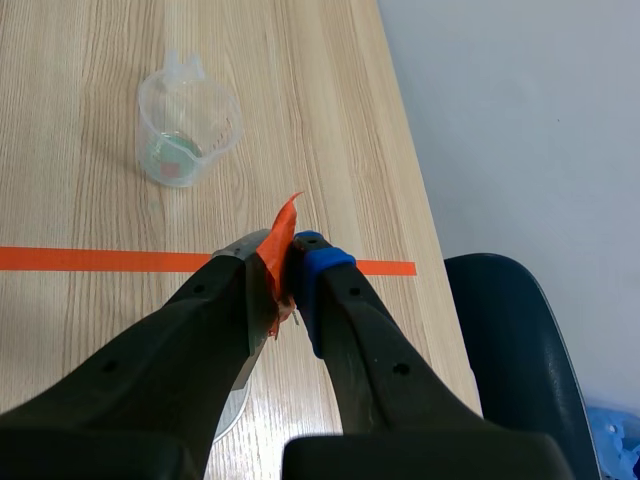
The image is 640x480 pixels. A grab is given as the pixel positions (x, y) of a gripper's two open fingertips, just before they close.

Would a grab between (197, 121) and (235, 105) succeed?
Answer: Yes

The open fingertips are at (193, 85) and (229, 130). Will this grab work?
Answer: No

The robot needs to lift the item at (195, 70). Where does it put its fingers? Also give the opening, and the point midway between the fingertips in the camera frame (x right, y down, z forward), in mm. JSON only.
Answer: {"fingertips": [[115, 133], [162, 118]], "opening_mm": 47, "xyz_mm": [-172, -103, 358]}

